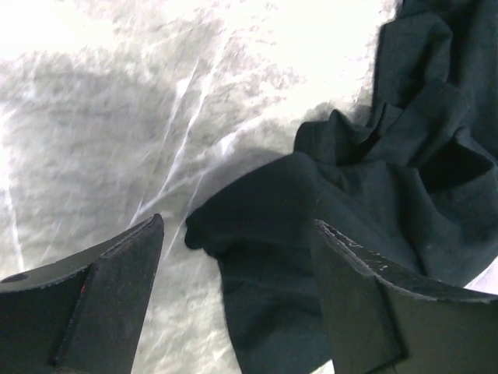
Input: Tell the distance of the fingers tips to the t-shirt located at [272, 257].
Output: 0.040 meters
